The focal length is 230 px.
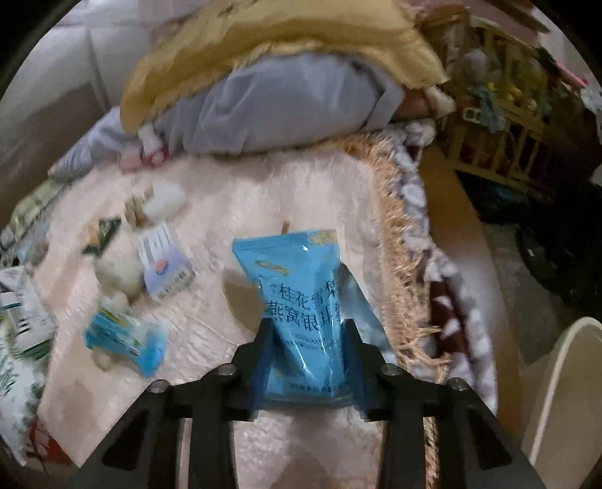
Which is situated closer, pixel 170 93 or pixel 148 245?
pixel 148 245

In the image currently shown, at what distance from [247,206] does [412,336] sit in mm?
196

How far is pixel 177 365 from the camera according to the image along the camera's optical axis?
13.0cm

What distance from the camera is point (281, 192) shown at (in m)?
0.235

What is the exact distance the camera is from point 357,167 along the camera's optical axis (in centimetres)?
22.4

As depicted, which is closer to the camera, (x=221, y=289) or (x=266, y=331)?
(x=266, y=331)

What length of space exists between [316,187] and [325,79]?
14.1 centimetres

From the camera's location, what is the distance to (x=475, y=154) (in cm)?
61.0

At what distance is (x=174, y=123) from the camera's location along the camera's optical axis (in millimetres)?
317

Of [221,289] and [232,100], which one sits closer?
[221,289]

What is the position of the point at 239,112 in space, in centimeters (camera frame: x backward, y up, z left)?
(-22.4, 18.3, 7.4)

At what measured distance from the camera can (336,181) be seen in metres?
0.222

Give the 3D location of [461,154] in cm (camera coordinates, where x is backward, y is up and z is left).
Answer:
(-63.8, 41.7, -58.9)

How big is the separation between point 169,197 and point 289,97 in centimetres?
19.0

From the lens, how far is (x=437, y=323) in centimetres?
12.3

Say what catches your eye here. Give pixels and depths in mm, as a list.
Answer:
- blue bag [301, 300]: 108 mm
- bed [233, 196]: 253 mm

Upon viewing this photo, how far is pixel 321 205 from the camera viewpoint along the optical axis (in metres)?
0.208

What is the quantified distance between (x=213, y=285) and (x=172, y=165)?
0.352 meters
